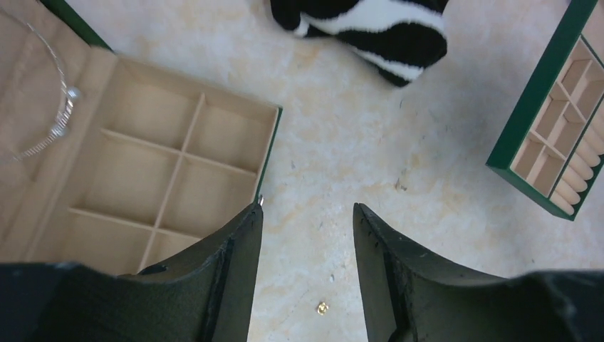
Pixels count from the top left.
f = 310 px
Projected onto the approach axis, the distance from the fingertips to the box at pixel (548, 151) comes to one hundred thirty-nine millimetres.
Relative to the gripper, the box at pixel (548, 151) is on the right.
